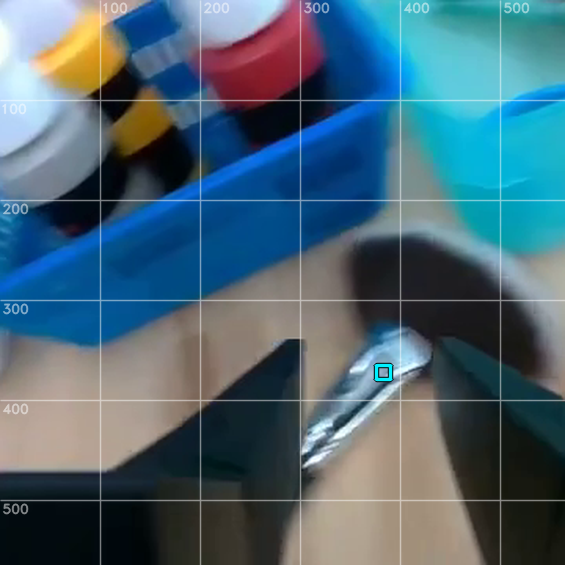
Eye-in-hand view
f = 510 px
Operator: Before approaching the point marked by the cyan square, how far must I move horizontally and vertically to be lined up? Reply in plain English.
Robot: Depth aside, aligning with the point marked by the cyan square needs a move of 0.5 cm to the right and 2.4 cm down.
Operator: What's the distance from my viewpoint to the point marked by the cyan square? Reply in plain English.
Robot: As far as I can tell, the point marked by the cyan square is 15.2 cm from the camera.
